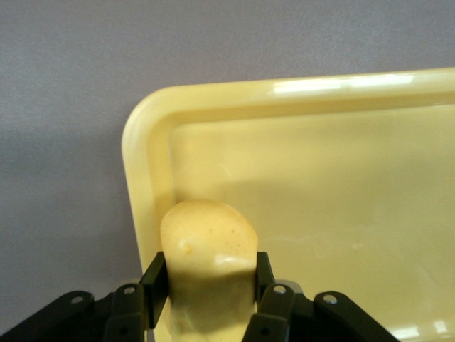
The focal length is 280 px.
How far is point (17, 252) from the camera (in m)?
0.195
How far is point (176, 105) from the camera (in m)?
0.170
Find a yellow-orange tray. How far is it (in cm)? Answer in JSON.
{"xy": [143, 163], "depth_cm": 18.1}
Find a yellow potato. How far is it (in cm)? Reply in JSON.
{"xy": [208, 246], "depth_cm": 12.8}
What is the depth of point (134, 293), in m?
0.114
